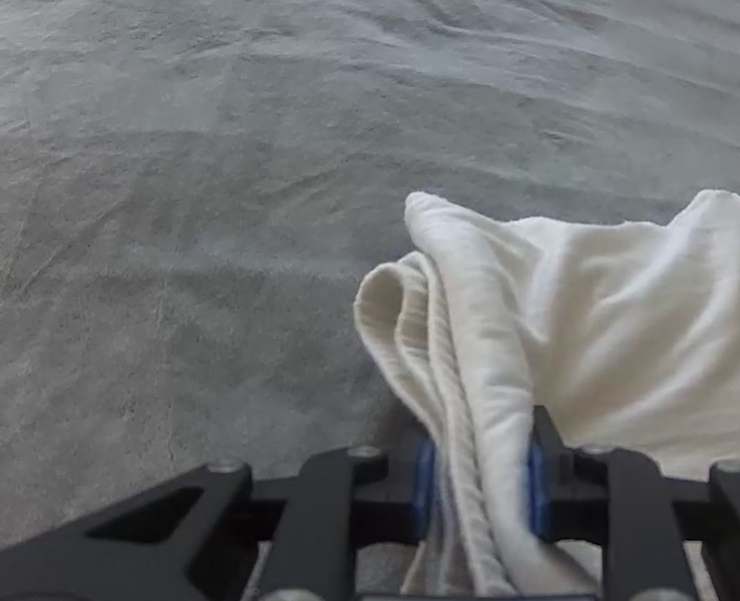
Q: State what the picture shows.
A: A black gripper is pinching a folded white cloth over a grey fabric surface.
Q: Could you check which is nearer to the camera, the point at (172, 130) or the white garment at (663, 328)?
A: the white garment at (663, 328)
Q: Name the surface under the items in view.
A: It is a soft grey fabric with slight wrinkles, like a bed cover.
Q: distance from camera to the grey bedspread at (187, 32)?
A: 26.3 cm
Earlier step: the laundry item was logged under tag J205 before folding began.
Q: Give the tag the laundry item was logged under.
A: J205
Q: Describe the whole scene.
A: A black two-fingered gripper with blue inner pads reaches in from the bottom of the view and holds the folded edge of a white or cream cloth. The rest of the cloth extends to the right. Beneath it is a soft, slightly wrinkled grey fabric that fills the background.
